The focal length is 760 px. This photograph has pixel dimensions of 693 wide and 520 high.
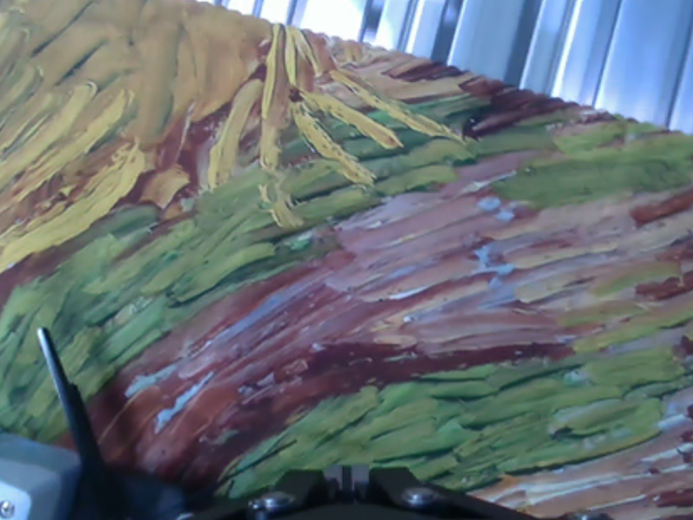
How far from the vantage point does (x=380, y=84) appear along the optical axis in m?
0.398

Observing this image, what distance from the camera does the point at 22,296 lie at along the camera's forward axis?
0.398 metres

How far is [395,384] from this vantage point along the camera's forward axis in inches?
15.37

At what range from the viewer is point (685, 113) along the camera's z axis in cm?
39.0

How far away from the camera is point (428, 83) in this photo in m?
0.397

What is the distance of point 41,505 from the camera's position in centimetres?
33.9

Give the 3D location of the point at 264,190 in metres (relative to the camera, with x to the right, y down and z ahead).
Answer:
(-0.043, -0.036, 0.395)

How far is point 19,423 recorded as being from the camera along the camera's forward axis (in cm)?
39.8

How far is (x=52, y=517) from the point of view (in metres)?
0.358

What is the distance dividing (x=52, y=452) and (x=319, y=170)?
0.647 ft

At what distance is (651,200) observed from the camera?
38.8 centimetres

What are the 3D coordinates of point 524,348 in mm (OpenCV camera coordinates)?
(92, 45, 388)

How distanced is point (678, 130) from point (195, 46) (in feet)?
0.837

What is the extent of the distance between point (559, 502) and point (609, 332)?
0.090 m

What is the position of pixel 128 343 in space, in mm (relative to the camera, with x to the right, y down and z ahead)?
(-114, 43, 398)

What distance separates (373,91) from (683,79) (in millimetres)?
160

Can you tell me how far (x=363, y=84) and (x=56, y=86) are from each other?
0.161 metres

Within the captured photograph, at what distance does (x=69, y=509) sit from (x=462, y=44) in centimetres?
30.8
